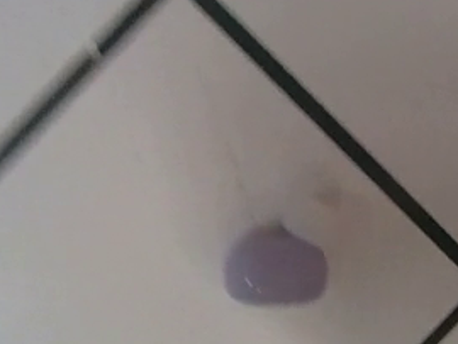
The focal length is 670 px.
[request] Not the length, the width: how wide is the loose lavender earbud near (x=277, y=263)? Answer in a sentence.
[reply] The width of the loose lavender earbud near (x=277, y=263) is 2.2 cm.
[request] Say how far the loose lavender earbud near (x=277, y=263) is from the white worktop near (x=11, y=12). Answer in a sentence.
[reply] The segment joining the loose lavender earbud near (x=277, y=263) and the white worktop near (x=11, y=12) has a length of 7.3 cm.
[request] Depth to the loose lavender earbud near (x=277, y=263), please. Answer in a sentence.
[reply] The range from the camera to the loose lavender earbud near (x=277, y=263) is 14.6 cm.
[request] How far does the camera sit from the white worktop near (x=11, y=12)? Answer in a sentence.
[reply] The range from the camera to the white worktop near (x=11, y=12) is 12.3 cm.
